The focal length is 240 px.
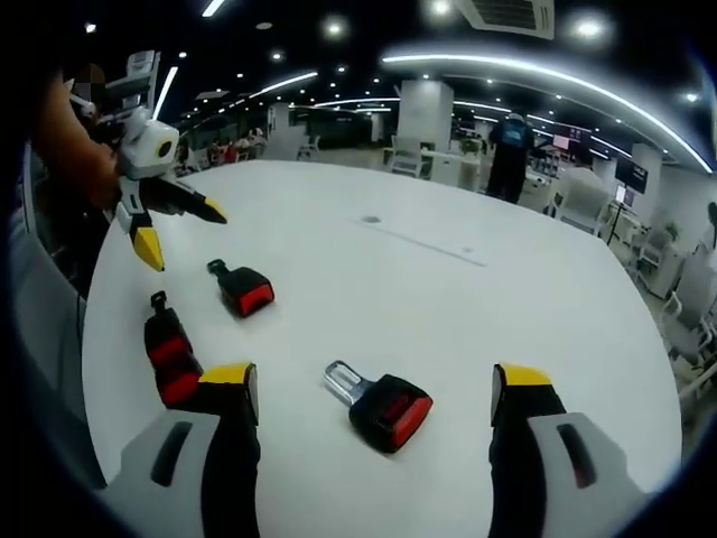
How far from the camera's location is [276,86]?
4605mm

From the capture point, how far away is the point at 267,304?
27.4cm

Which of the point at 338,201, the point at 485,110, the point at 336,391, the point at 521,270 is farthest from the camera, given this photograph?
the point at 485,110

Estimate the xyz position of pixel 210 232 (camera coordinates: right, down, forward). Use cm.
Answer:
(-36.8, -7.9, 46.9)

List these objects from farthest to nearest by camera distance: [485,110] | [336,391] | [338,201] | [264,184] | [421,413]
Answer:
[485,110]
[264,184]
[338,201]
[336,391]
[421,413]

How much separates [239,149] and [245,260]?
5266mm

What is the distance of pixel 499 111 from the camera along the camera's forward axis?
3.92 m

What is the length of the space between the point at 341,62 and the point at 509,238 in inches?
227.14

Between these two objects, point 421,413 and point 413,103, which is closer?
point 421,413

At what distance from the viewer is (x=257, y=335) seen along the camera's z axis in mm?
229

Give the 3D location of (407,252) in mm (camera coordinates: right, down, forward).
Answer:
(72, -23, 409)

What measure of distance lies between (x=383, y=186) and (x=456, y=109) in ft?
17.72

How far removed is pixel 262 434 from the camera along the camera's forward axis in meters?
0.14

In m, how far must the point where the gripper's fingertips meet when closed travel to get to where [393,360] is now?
0.10

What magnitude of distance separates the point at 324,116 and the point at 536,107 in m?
5.33

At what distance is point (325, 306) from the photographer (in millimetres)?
280

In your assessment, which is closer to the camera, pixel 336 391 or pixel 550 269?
pixel 336 391

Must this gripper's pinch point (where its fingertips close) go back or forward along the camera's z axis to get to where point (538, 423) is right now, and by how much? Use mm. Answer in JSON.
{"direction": "back", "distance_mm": 76}

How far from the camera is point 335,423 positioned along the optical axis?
0.16 m

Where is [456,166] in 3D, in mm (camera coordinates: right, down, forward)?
(1089, -1195, 2529)

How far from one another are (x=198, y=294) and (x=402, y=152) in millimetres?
3212

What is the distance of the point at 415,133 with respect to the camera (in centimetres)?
467.8

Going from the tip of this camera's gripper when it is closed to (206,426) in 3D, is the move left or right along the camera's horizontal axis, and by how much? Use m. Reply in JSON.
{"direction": "left", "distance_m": 0.057}

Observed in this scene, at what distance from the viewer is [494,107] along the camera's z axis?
3913mm

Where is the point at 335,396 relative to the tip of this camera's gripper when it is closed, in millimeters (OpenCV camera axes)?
(-30, 48, 53)

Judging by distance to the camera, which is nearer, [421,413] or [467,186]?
[421,413]

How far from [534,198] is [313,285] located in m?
3.50
